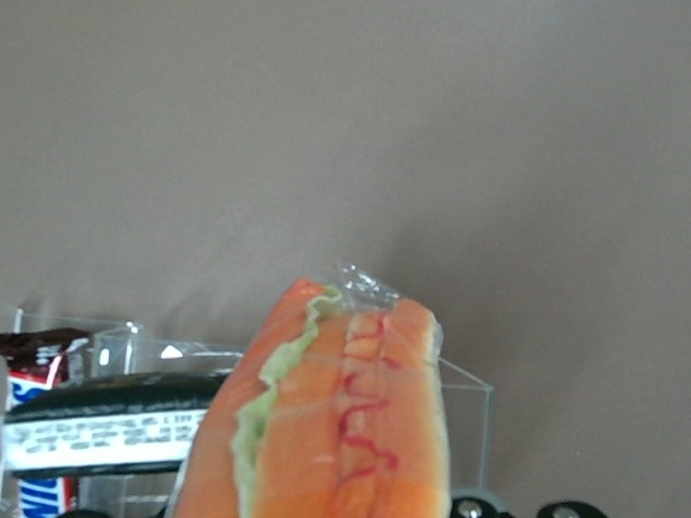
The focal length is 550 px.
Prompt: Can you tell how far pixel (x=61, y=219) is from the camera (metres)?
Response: 0.330 metres

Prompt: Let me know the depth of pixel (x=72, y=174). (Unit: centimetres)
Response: 33.1 centimetres

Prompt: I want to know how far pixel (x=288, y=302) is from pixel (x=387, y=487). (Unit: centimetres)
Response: 6.1 centimetres

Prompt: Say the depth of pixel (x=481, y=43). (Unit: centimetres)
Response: 34.0 centimetres

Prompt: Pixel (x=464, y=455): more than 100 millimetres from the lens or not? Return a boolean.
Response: true

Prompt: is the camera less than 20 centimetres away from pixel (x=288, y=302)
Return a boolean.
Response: true

